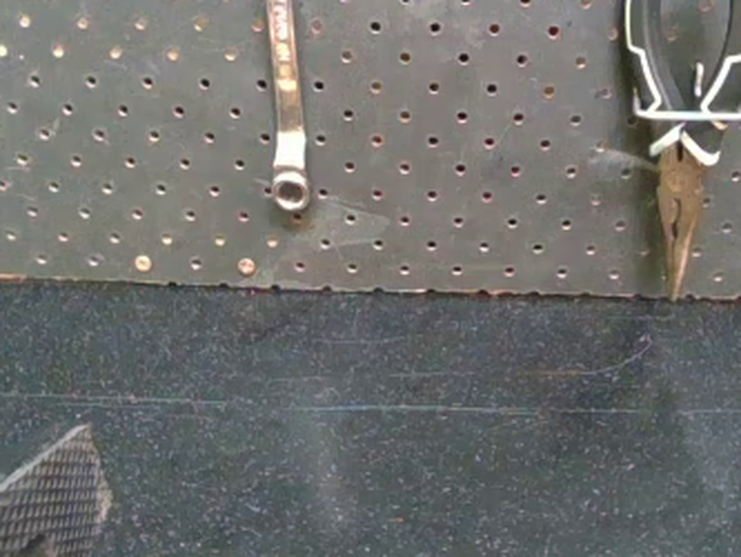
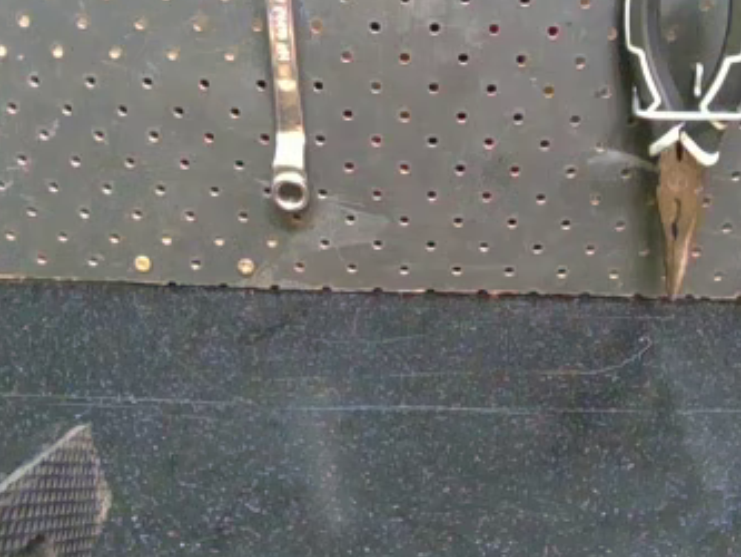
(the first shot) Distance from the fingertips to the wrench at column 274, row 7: 253 mm.
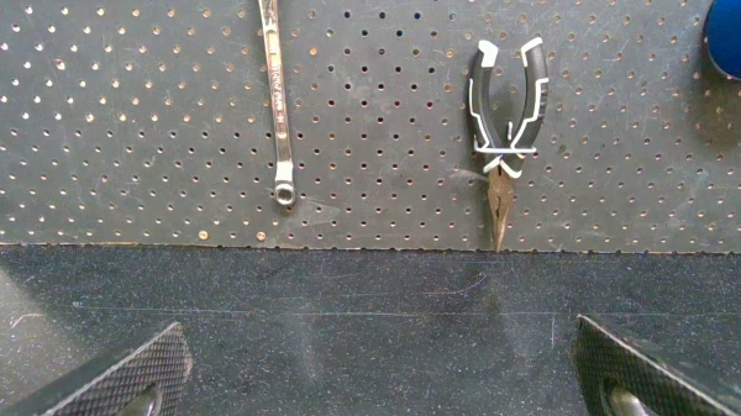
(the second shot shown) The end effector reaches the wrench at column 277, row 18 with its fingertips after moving 82 mm left, 4 mm up and 238 mm forward.
